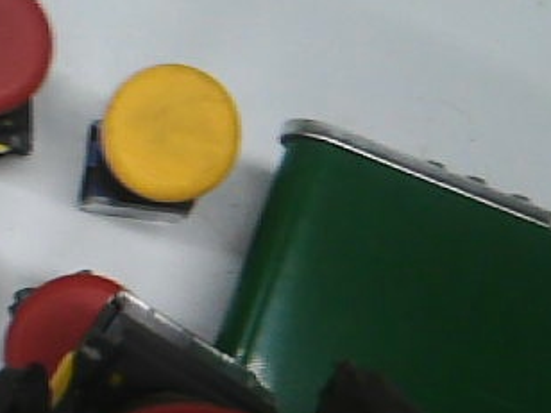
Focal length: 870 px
- the point at (294, 54) distance to camera: 33 centimetres.
- closer: the point at (353, 242) or the point at (178, 313): The point at (353, 242).
- the point at (523, 358) camera range: 26 centimetres.
- depth reading for the point at (292, 297): 24 centimetres.
- est. distance the point at (523, 358) to the point at (353, 242): 6 centimetres.
- measured depth of the point at (501, 208): 26 centimetres.
- the point at (40, 149) z distance from camera: 30 centimetres.
